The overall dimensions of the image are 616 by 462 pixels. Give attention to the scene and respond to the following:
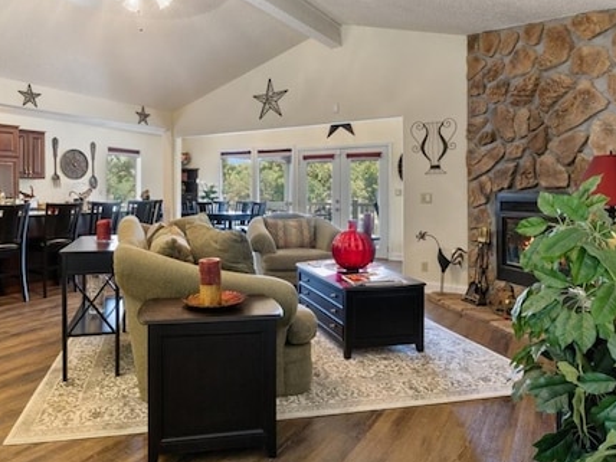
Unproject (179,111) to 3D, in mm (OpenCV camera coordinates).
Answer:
(-2222, -2060, 7579)

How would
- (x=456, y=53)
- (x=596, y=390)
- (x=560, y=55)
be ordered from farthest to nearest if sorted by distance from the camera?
1. (x=456, y=53)
2. (x=560, y=55)
3. (x=596, y=390)

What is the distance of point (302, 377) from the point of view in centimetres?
276

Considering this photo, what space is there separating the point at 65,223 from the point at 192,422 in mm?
3910

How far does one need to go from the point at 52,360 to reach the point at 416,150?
4.34m

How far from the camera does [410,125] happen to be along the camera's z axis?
555 cm

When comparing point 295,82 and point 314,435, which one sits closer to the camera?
point 314,435

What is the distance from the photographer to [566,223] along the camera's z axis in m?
1.52

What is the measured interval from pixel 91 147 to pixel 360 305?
6453 millimetres

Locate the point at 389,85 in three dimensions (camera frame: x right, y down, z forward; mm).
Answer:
(987, -1799, 5655)

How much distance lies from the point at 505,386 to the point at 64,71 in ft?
19.1

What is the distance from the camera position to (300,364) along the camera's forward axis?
108 inches

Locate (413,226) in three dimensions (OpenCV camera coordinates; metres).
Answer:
(1.24, -0.07, 5.63)

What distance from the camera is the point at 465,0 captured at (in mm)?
3956

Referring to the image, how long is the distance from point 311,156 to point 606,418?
7765 millimetres

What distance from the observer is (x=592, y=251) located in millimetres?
1356

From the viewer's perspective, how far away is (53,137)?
7191 millimetres

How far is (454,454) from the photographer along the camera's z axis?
7.40 feet

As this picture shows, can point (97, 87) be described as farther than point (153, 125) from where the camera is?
No

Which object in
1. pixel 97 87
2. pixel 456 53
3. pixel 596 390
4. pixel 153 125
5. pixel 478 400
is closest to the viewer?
pixel 596 390

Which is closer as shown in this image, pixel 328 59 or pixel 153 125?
pixel 328 59

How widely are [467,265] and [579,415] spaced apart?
13.0ft

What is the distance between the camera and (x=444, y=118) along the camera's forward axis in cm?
535
